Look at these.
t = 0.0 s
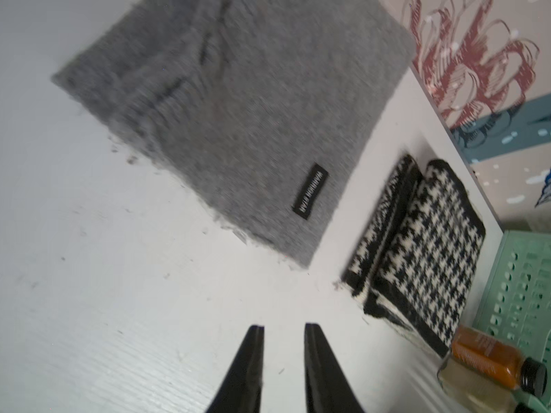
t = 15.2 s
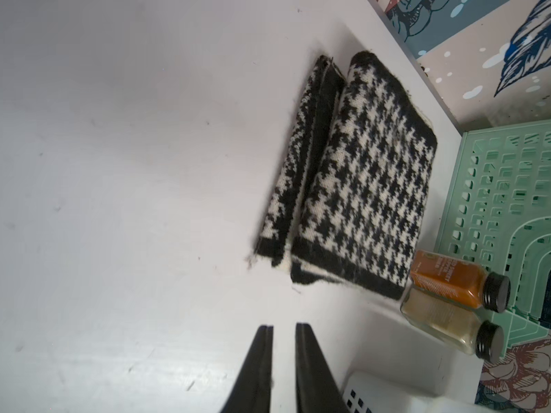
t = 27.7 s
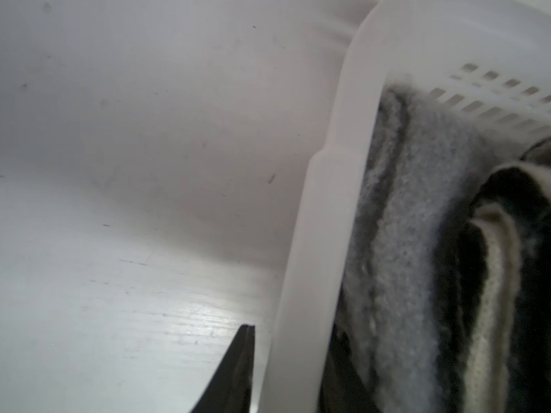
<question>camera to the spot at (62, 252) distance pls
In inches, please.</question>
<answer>5.9in</answer>
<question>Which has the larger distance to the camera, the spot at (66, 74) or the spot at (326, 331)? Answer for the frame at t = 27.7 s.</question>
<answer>The spot at (66, 74)</answer>
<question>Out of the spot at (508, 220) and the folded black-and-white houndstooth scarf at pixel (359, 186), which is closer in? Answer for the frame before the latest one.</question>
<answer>The folded black-and-white houndstooth scarf at pixel (359, 186)</answer>
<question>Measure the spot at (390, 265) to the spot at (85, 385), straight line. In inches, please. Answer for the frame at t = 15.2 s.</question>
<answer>10.8in</answer>
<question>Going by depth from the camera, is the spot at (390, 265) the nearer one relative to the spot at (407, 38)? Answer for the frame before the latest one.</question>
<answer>Yep</answer>
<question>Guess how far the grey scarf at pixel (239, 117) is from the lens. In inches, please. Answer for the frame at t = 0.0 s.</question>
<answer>7.3in</answer>
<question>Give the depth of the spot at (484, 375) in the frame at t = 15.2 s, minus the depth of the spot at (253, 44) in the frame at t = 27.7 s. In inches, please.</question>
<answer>15.8in</answer>
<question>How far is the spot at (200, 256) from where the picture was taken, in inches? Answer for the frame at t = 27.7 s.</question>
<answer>6.4in</answer>
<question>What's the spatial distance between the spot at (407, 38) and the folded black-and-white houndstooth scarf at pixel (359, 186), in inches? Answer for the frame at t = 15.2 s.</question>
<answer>10.1in</answer>
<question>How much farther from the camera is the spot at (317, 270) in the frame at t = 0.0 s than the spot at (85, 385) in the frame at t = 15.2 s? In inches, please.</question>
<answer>4.2in</answer>
